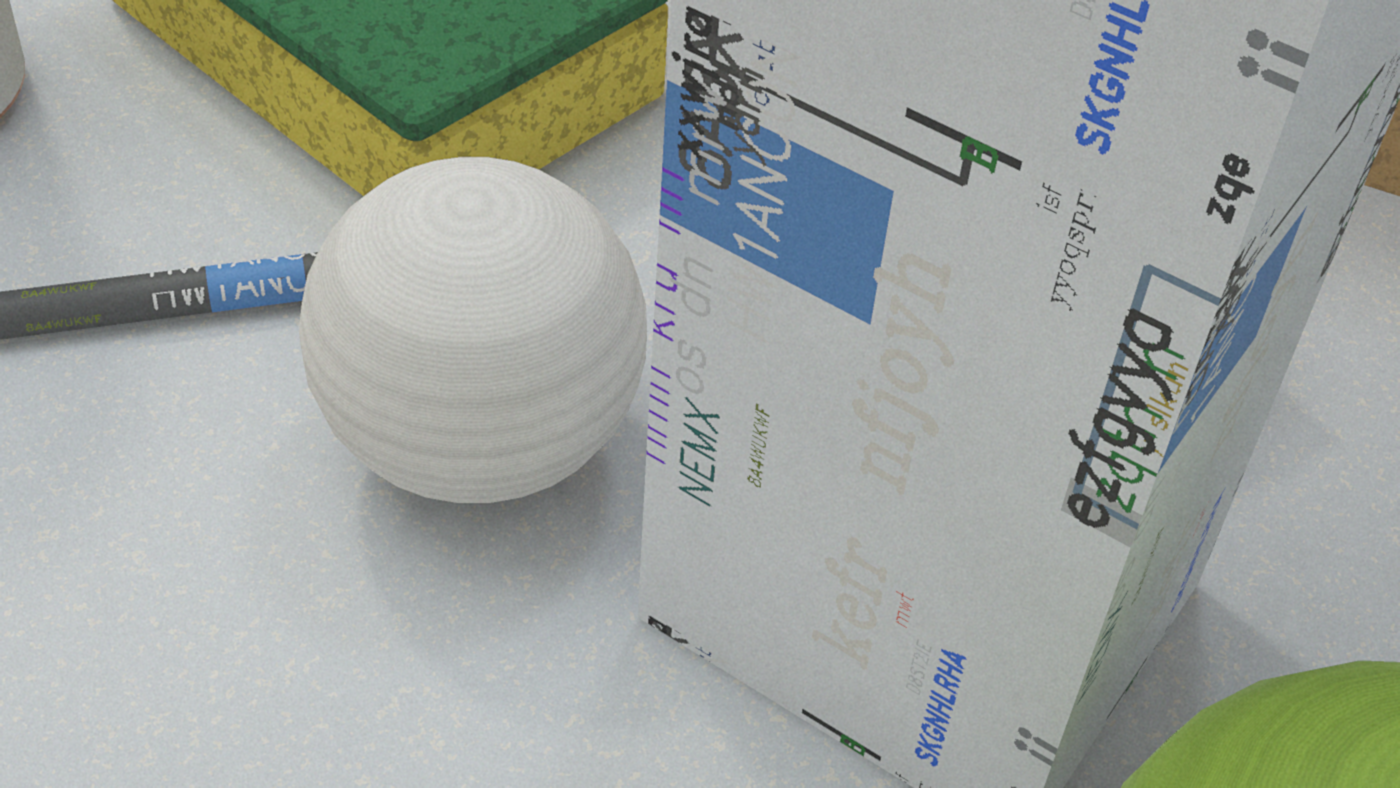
<question>What's the range from the camera to the spot at pixel (995, 621)? Round it. Write numbers in words.</question>
<answer>ten inches</answer>
<question>Would the ball at (473, 330) be more than 4.9 inches from the camera in this shot?</question>
<answer>yes</answer>
<question>closer one? the spot at pixel (1190, 294) / the spot at pixel (749, 233)</question>
<answer>the spot at pixel (1190, 294)</answer>
